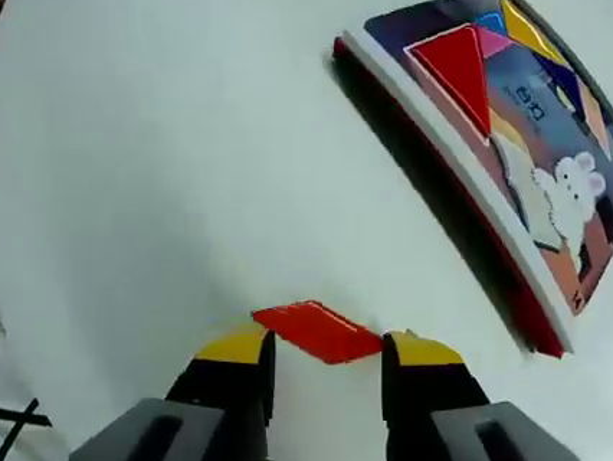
Between the pattern sheet at x=538, y=183 and the red triangle at x=455, y=71, how far is it?
A. 0.073 m
B. 0.124 m
A. 0.073 m
What depth does the camera see the pattern sheet at x=538, y=183 at?
A. 0.227 m
B. 0.119 m
B. 0.119 m
Give an estimate of the distance between the white table at x=164, y=147 and the spot at x=530, y=226.
A. 0.183 m
B. 0.130 m
A. 0.183 m
Measure the spot at x=281, y=55 to the spot at x=479, y=247, straight line.
A. 0.046 m
B. 0.147 m
C. 0.082 m
D. 0.265 m
B. 0.147 m
how far away is the white table at x=164, y=147 from the camera in this shot
A. 0.139 m
B. 0.084 m
A. 0.139 m
Depth estimate for the spot at x=203, y=100, please.
A. 0.287 m
B. 0.142 m
B. 0.142 m
how far the spot at x=203, y=100 from the spot at x=574, y=231
A. 0.211 m
B. 0.939 m
C. 0.445 m
A. 0.211 m
